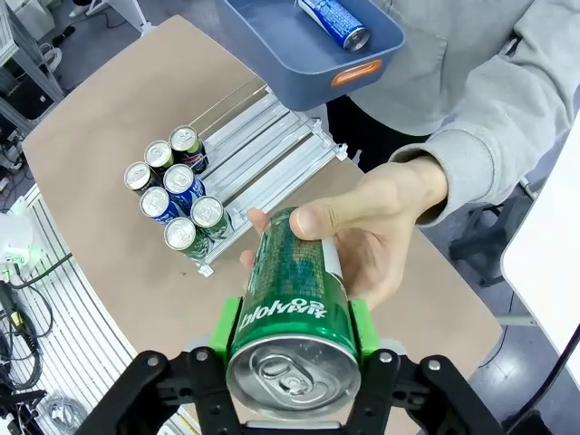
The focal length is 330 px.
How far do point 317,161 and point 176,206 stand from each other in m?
0.30

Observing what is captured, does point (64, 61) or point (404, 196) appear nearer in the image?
point (404, 196)

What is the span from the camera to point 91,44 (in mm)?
1790

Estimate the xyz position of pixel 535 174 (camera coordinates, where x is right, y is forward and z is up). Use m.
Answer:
(1.548, 1.621, 0.325)

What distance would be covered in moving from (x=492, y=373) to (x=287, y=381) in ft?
5.94

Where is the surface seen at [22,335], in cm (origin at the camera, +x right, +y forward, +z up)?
(-75.8, 66.3, -31.1)

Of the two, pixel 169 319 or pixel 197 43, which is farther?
pixel 197 43

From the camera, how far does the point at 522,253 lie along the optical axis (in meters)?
0.63

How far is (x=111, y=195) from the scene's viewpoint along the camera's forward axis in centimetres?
65.1

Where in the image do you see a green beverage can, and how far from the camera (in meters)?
[292,290], 0.120 meters

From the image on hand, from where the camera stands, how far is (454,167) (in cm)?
25.7

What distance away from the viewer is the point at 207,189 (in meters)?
0.65

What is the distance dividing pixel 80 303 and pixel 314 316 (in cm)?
84.9

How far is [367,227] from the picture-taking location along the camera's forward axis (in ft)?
0.73

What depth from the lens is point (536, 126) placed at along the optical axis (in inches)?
11.74

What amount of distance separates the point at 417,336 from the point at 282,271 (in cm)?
55.8

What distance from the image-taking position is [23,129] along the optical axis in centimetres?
139.5

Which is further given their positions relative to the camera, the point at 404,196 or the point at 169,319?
the point at 169,319
